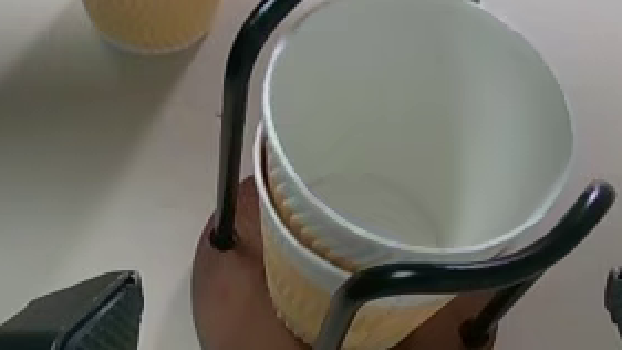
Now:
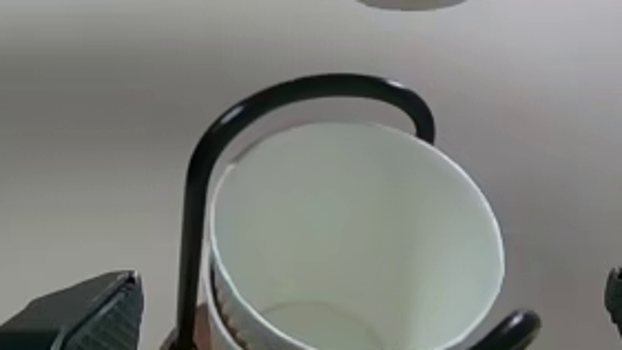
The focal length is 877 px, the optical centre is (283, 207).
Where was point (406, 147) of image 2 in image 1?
[457, 14]
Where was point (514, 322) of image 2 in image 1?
[590, 200]
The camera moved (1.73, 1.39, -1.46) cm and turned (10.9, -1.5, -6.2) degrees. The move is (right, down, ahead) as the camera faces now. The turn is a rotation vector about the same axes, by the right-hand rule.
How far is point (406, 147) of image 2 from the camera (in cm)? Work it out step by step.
In image 1: (457, 14)
Lens distortion: small
Corrected for the turn = (457, 14) rotated by (-10.9, 1.5, 6.2) degrees = (488, 204)
Disparity in x = 488 − 406 = 82 px
Pixels from centre = 488 − 283 = 205 px
Depth = (focal length × move right − pixels from centre × move ahead) / disparity = (877 × 1.73 − 205 × (-1.46)) / 82 = (1517.21 − (-299.3)) / 82 = 1816.51 / 82 = 22.2 cm
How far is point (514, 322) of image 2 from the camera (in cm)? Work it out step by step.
In image 1: (590, 200)
Lens distortion: small
Corrected for the turn = (590, 200) rotated by (-10.9, 1.5, 6.2) degrees = (612, 405)
Disparity in x = 612 − 514 = 98 px
Pixels from centre = 612 − 283 = 329 px
Depth = (focal length × move right − pixels from centre × move ahead) / disparity = (877 × 1.73 − 329 × (-1.46)) / 98 = (1517.21 − (-480.34)) / 98 = 1997.55 / 98 = 20.4 cm
